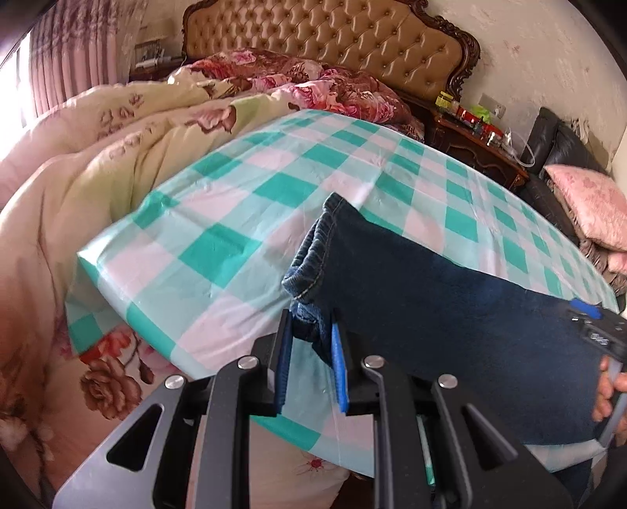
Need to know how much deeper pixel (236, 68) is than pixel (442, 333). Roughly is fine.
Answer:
Approximately 733 mm.
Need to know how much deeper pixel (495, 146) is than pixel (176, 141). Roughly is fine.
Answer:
Approximately 529 mm.
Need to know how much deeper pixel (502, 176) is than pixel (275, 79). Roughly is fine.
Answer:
Approximately 138 mm.
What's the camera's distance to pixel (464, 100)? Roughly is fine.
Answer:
Approximately 1011 mm.
